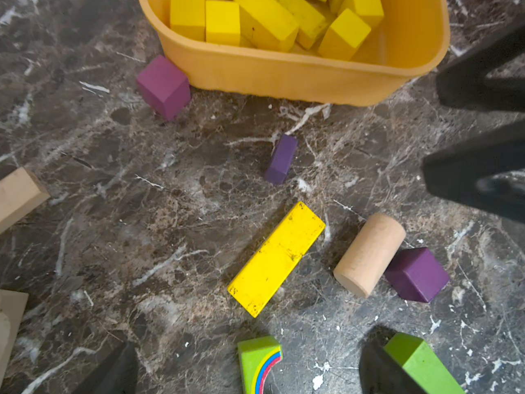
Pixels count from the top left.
[request] Robot, how far forward along the gripper's pointing direction is the yellow bar at (x=261, y=277) from your fingertips, in m? Format: JSON
[reply] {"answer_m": 0.101}
[request] How far in front of the tool tip does the wooden cylinder at (x=364, y=261) sit along the approach axis, ignoring sideways offset, in m? Format: JSON
[reply] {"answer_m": 0.104}
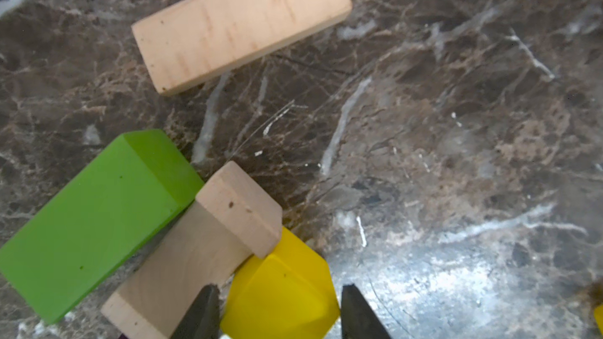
[request] Robot, how far forward along the gripper's pointing direction is the cube at (x=137, y=186) from your fingertips, in m? Format: JSON
[reply] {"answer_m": 0.011}
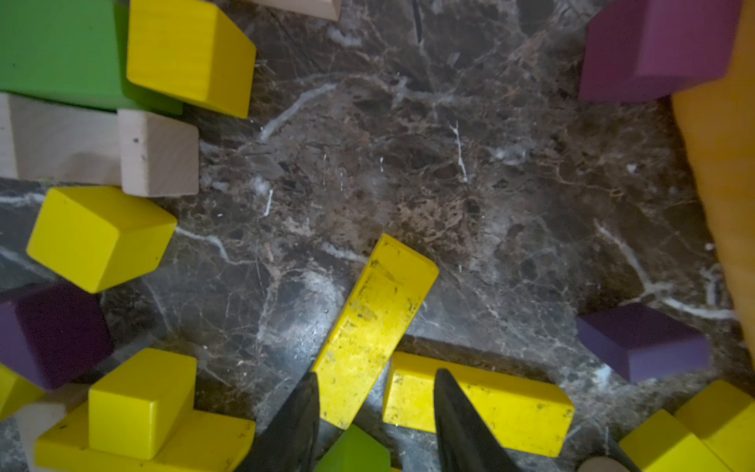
[request] Robot, how far forward along the gripper's pointing direction is the yellow cube at (x=192, y=54) from your fingertips, in m? Format: JSON
[reply] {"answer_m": 0.044}
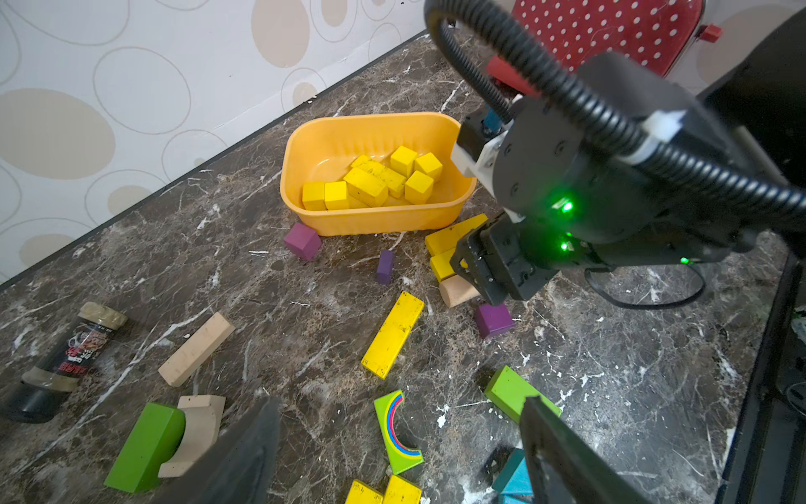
[request] Robot, how far forward along the gripper's pointing direction is the yellow bar at (x=390, y=338) from your fingertips, in m? Format: JSON
[reply] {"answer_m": 0.173}
